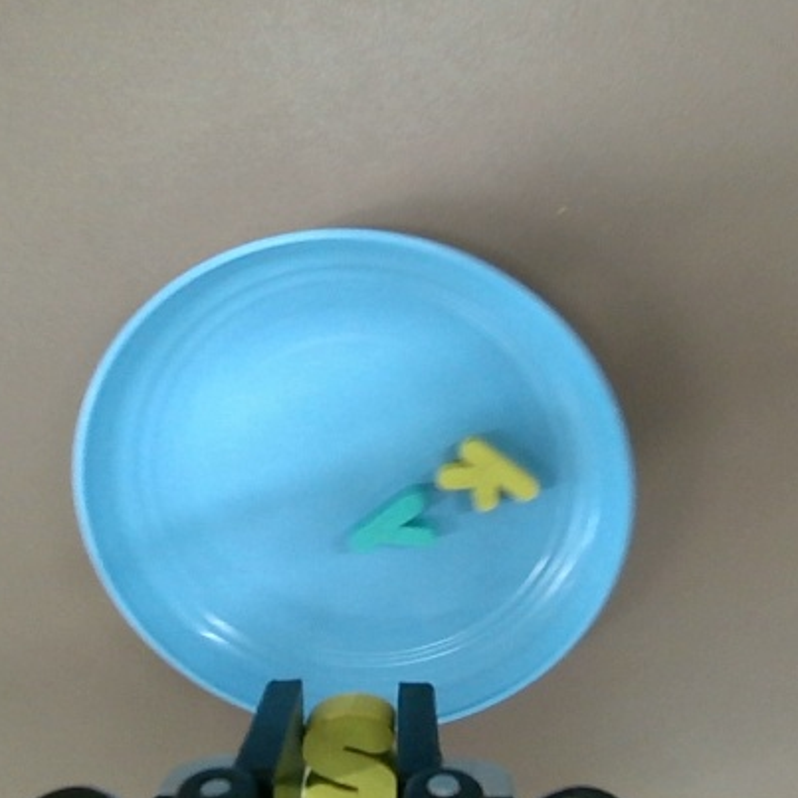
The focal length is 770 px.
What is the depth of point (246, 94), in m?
0.250
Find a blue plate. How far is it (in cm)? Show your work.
Location: (303, 377)
Opposite edges: (73, 454), (633, 488)
Size in the image = √((633 − 73)² + (488 − 454)²) = 561 px
Actual size ≈ 19.5 cm
Distance from the camera = focal length × actual size / size in the image = 770 × 19.5 / 561 = 26.8 cm
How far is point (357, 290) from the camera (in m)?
0.261
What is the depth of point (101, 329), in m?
0.280
